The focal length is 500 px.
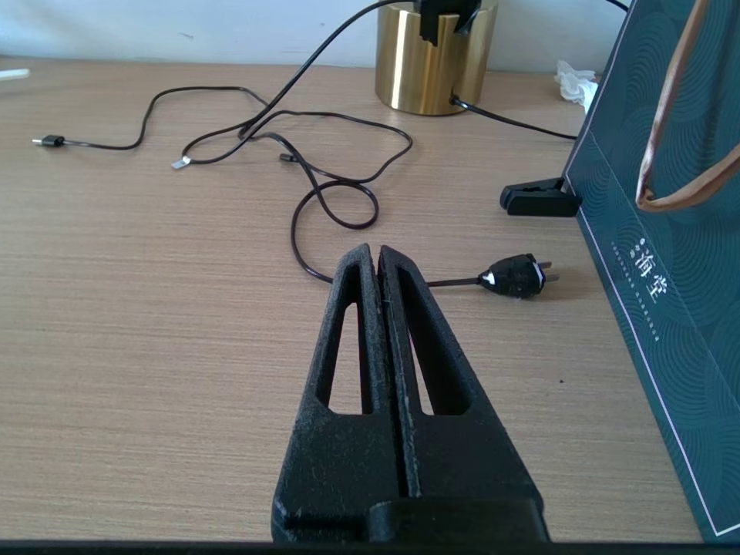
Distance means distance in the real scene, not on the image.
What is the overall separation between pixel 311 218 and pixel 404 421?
0.363 m

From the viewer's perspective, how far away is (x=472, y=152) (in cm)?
51.1

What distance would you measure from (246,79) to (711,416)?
21.96 inches

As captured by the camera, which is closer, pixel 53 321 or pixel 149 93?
pixel 53 321

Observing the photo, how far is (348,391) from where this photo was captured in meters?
0.311

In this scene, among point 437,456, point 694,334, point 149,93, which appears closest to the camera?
point 437,456

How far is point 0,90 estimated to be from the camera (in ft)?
1.815

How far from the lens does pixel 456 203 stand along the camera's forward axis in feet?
1.493

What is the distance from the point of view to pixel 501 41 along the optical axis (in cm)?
60.9

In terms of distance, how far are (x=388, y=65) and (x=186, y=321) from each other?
1.170ft

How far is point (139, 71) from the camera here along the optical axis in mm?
603

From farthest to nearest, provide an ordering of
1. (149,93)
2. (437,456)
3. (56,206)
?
(149,93) > (56,206) > (437,456)

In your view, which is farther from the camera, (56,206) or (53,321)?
(56,206)

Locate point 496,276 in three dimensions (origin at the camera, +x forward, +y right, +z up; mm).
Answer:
(370, 91, 1)

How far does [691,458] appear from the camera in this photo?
0.288 meters

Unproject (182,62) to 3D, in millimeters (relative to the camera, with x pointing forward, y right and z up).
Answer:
(620, -241, 276)

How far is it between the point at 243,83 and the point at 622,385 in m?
0.506

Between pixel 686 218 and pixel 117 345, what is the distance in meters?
0.369

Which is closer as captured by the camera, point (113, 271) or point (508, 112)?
point (113, 271)

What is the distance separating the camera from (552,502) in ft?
0.920

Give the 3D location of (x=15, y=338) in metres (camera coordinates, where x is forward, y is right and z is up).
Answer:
(0.328, -0.248, -0.042)

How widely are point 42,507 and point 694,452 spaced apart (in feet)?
1.180

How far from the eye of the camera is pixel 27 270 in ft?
1.212
